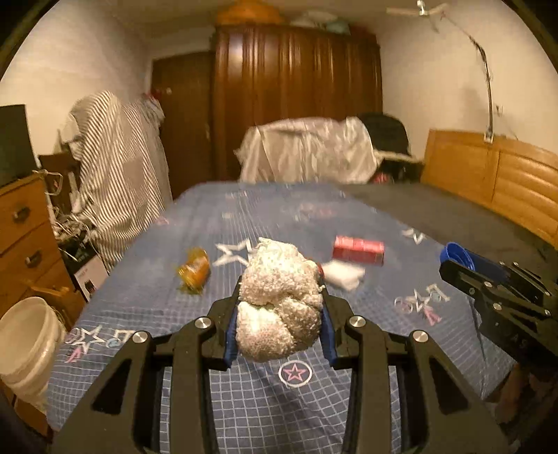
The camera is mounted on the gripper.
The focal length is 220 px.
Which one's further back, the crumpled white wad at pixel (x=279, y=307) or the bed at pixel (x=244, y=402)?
The farther one is the bed.

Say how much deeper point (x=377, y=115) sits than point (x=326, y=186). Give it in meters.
By about 0.50m.

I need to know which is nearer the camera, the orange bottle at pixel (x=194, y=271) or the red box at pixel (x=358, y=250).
The orange bottle sits closer.

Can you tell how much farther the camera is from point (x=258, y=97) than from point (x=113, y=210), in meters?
0.79m, approximately.

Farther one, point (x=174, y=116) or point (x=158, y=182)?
Looks like point (x=174, y=116).

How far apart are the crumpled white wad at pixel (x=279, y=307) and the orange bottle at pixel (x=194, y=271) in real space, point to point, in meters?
roughly 0.32m

